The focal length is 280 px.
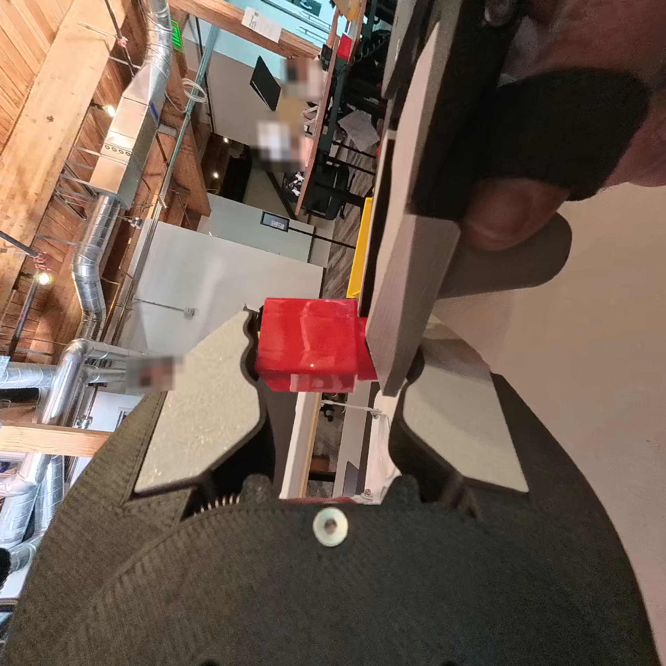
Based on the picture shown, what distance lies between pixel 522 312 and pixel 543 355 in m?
0.051

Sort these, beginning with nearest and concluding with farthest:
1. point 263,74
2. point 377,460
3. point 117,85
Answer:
point 377,460, point 263,74, point 117,85

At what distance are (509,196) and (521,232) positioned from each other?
0.010 metres

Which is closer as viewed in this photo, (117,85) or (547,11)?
(547,11)

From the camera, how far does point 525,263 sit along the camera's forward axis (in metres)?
0.086

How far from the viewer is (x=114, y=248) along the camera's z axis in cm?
364.7

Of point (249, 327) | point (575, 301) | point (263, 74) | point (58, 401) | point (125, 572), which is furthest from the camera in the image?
point (58, 401)

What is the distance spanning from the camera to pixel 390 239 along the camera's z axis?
0.081 m

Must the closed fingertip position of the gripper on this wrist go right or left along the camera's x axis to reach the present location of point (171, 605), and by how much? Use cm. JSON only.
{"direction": "left", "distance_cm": 2.4}

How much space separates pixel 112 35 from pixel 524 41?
4780 millimetres

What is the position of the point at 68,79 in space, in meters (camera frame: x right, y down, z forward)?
(-2.552, -2.448, 2.700)

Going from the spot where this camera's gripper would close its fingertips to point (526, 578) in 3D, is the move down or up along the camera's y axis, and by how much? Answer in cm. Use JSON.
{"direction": "down", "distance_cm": 4.8}

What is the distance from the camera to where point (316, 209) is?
300.7cm

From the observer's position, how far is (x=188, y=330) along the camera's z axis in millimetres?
4410

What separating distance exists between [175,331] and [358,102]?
151.95 inches

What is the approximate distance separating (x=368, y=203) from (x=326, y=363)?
0.558 meters

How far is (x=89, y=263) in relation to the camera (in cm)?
279.2

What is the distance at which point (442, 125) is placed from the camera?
0.060 m

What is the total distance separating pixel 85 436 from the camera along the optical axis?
2289 millimetres

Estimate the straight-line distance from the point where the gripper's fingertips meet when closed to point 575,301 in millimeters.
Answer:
229

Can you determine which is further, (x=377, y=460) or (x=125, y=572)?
(x=377, y=460)

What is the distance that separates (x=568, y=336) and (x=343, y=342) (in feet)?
0.781

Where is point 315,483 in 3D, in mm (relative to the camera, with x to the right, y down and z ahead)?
(-202, 1701, 3161)

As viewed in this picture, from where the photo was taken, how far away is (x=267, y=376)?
10.5 cm

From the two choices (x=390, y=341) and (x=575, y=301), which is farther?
(x=575, y=301)

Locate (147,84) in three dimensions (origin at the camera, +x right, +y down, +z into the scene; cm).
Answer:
(-207.5, -277.8, 312.8)

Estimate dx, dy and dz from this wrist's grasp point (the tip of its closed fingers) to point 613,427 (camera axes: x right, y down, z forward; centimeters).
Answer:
(19.7, 7.7, 5.4)
